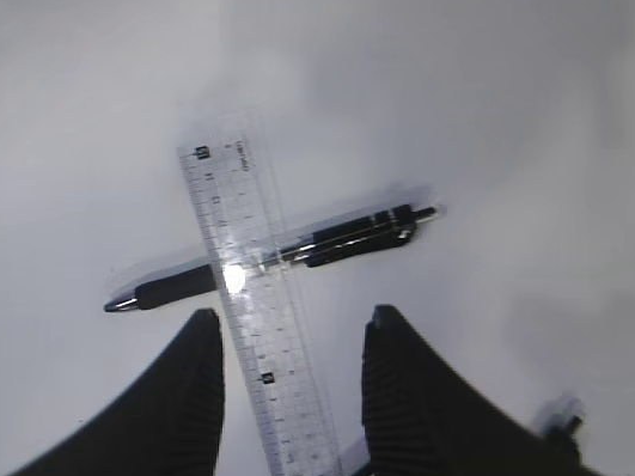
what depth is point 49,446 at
0.275 metres.
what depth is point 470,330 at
0.255 metres.
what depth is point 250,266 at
0.248 metres.
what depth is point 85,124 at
0.254 metres.
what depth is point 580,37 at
0.237 metres.
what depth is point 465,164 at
0.246 metres.
